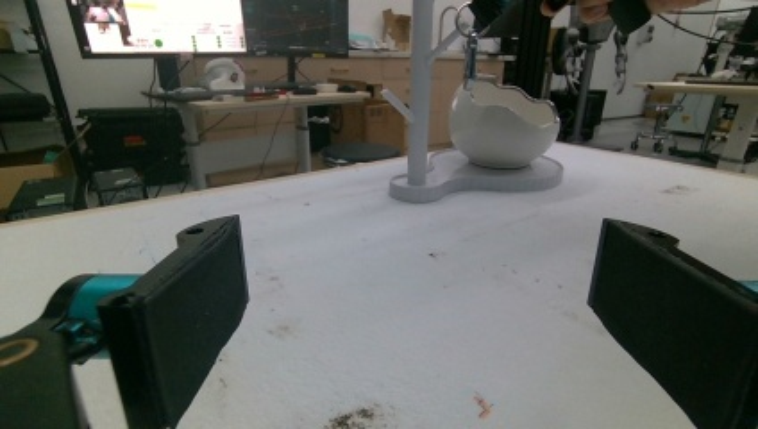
Question: Across, is the white bowl at (503, 122) bigger than 0.09 m? Answer yes or no.
Answer: yes

Question: camera to the white bowl at (503, 122) distance pls
Answer: 0.427 m

